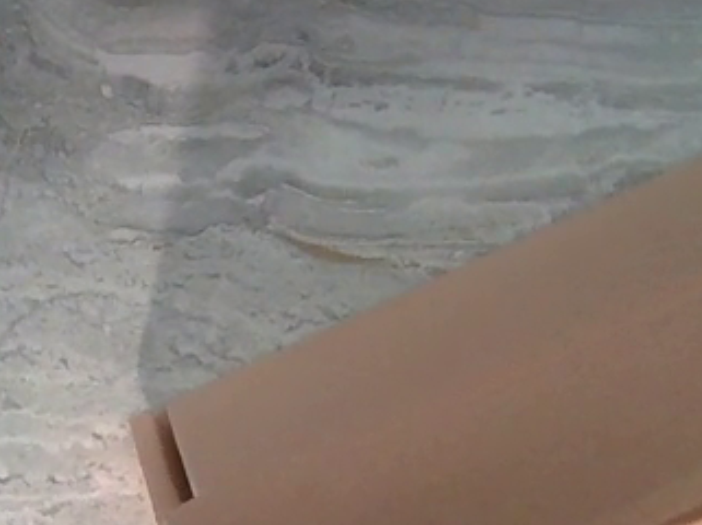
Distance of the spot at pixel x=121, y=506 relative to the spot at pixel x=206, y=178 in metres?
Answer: About 0.076 metres.
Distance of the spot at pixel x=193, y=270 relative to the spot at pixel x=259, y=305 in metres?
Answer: About 0.017 metres.
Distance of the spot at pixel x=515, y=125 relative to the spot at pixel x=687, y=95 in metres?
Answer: About 0.044 metres.
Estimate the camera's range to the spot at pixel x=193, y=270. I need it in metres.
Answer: About 0.188 metres.
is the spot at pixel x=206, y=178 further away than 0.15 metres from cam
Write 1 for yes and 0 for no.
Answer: 1
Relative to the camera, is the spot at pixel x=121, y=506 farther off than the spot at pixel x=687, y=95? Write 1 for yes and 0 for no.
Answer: 0
